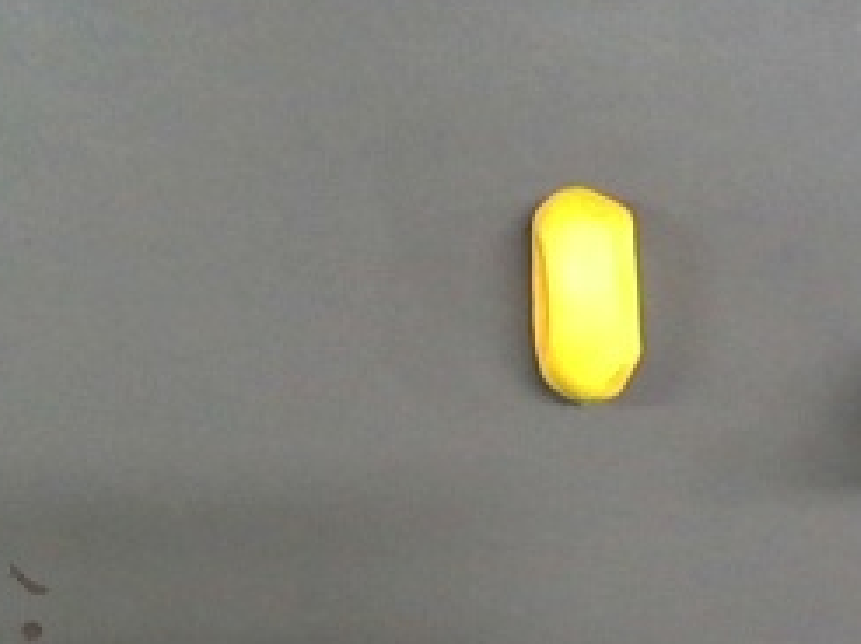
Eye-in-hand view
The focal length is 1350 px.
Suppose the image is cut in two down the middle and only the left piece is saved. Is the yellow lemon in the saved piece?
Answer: no
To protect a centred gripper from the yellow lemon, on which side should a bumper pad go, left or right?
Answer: right
